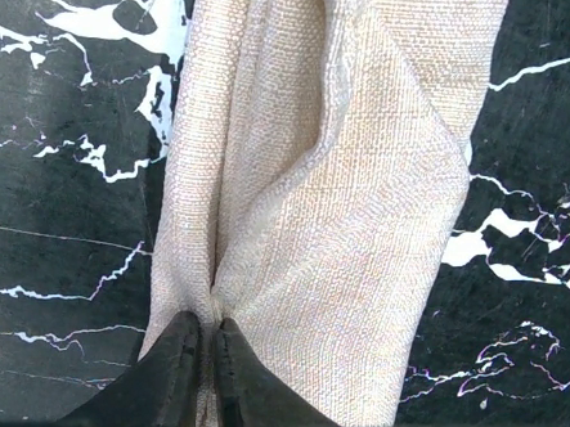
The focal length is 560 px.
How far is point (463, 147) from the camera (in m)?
0.145
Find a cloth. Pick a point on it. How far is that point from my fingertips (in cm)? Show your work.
Where the fingertips would meet: at (204, 324), depth ~ 14.9 cm
Cloth: at (342, 34), depth ~ 12.7 cm
Forward = object depth - fingertip depth = 12.7 - 14.9 = -2.2 cm
Right of the fingertips ~ 3.2 cm
Down from the fingertips ~ -6.9 cm
Distance = sqrt(forward**2 + right**2 + down**2) = sqrt((-2.2)**2 + 3.2**2 + (-6.9)**2) = 7.9 cm
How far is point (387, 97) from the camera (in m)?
0.134
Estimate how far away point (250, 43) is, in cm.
13.2
